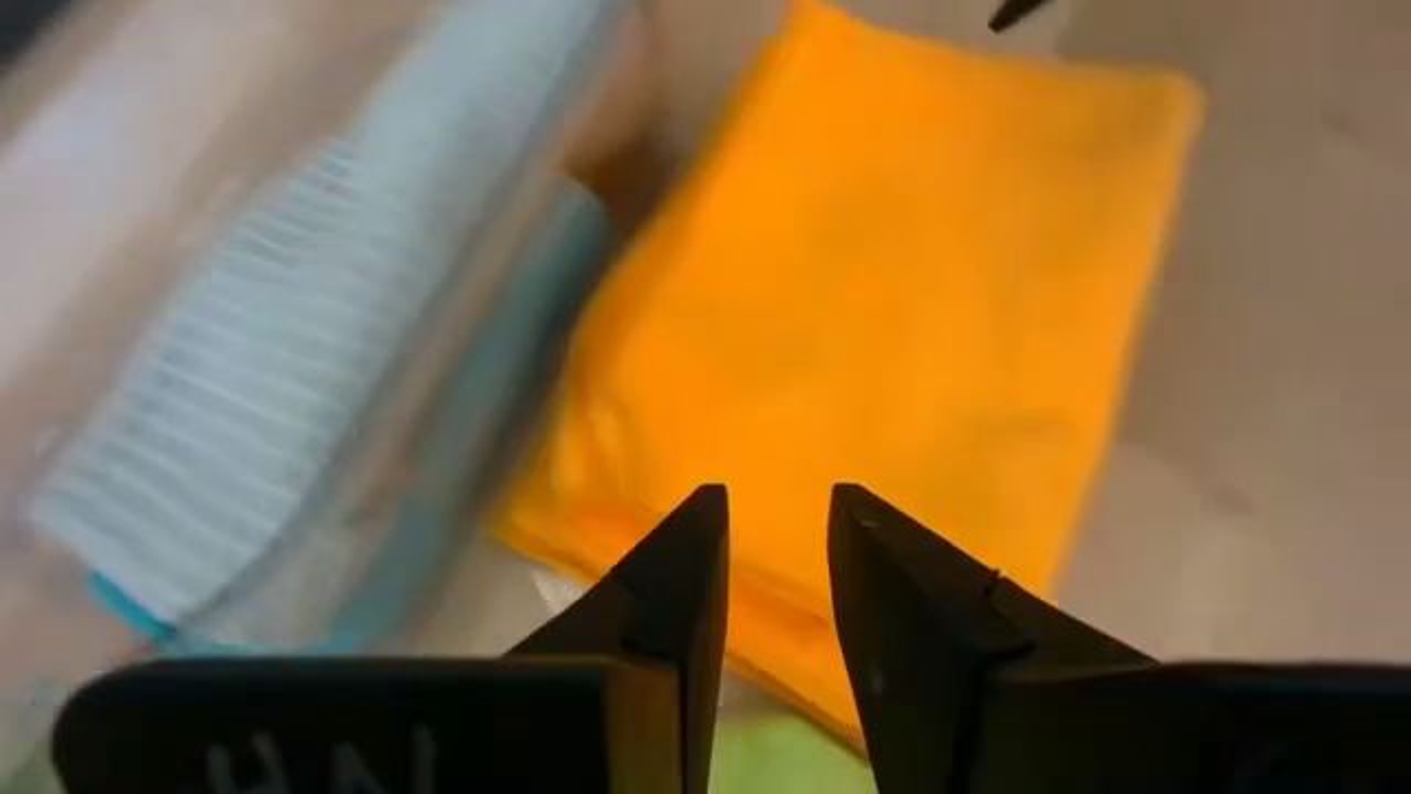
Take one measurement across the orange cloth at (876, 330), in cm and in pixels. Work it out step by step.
True span ≈ 14.7 cm
Edges: (664, 211), (1098, 455)
Span in pixels = √((1098 - 664)² + (455 - 211)²) = 498 px
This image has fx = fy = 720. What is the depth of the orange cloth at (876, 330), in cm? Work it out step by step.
Distance = focal length × true span / span in pixels = 720 × 14.7 / 498 = 21.3 cm
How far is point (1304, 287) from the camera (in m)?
0.23
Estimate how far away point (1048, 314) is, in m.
0.21
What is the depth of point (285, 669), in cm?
3.5
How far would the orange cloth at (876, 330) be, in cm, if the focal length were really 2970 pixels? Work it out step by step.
Distance = focal length × true span / span in pixels = 2970 × 14.7 / 498 = 87.7 cm
